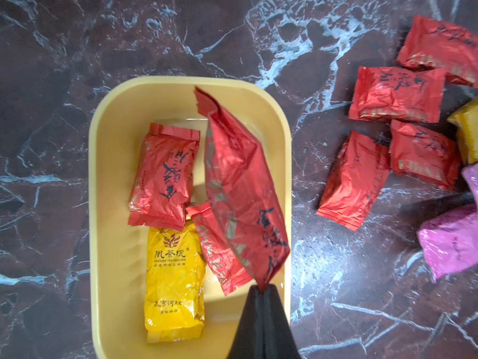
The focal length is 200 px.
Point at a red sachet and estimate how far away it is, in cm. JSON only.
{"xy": [361, 170], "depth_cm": 22.3}
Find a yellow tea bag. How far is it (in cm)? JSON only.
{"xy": [175, 263], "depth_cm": 19.6}
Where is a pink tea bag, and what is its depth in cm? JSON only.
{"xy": [460, 237], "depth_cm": 22.0}
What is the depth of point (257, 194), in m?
0.081
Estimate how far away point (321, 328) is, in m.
0.249
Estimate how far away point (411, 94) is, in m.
0.217
